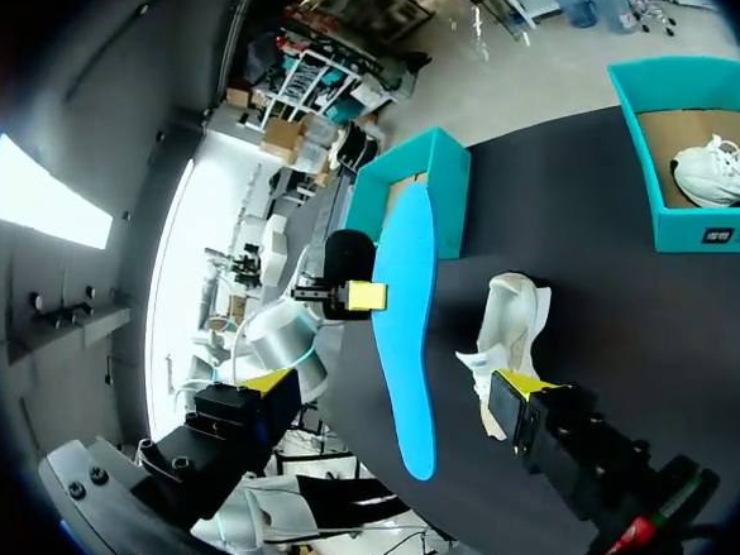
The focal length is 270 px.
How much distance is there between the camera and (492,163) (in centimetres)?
55.5

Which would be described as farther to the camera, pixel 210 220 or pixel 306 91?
pixel 210 220

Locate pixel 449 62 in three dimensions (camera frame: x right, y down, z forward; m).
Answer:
(0.825, -2.437, 2.172)

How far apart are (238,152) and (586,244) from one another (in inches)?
206.41

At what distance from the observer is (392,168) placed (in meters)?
0.796

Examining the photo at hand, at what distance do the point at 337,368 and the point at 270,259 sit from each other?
1.317 meters

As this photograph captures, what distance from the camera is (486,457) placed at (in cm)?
39.3

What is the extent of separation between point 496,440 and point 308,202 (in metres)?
1.877

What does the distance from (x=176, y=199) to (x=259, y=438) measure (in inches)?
200.29

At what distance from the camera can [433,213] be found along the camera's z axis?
0.185 meters

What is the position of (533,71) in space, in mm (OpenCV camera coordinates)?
(1164, -1556, 1244)

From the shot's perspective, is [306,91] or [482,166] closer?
[482,166]

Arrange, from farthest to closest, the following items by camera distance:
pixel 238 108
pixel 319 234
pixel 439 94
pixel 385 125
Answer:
pixel 238 108 > pixel 385 125 > pixel 439 94 > pixel 319 234

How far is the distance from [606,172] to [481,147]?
1.150ft

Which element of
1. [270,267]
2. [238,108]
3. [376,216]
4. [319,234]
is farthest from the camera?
[238,108]

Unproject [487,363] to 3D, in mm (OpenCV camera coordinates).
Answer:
(153, 115, 314)

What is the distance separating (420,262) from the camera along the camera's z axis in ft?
0.613

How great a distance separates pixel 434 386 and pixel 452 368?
0.066 m

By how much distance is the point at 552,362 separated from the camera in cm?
35.2

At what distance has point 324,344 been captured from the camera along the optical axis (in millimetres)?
1191

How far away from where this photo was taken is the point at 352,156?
1571mm

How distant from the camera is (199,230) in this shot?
3.878 metres

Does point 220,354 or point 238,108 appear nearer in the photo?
point 220,354
